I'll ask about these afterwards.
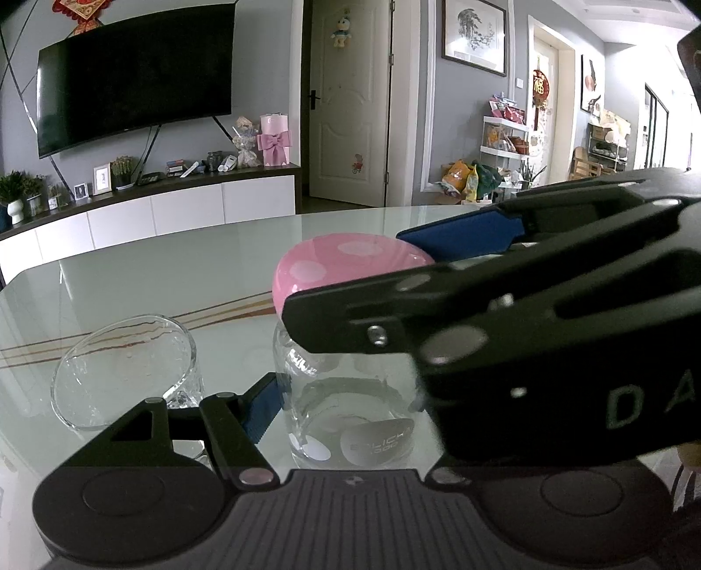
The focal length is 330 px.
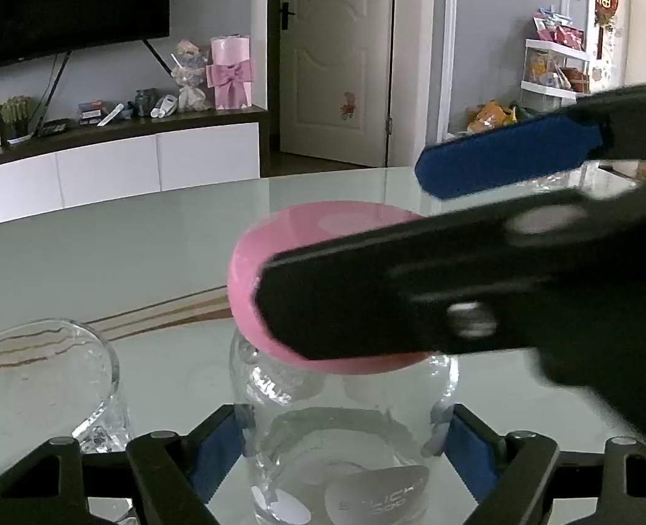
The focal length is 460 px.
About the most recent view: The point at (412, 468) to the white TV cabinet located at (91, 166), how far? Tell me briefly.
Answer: About 1.82 metres, straight-line.
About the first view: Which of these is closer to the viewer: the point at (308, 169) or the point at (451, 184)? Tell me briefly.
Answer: The nearer one is the point at (451, 184).
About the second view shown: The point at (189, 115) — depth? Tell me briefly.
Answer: 1.76 metres or so.
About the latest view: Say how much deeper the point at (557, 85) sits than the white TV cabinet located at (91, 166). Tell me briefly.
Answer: About 0.56 metres further away.
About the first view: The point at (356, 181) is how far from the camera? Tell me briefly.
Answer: Approximately 2.51 metres.
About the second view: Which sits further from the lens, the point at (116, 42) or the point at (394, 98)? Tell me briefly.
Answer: That would be the point at (394, 98).
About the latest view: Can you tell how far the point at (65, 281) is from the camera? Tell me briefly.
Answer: About 0.46 metres.
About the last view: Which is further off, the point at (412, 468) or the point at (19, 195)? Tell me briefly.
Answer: It would be the point at (19, 195).
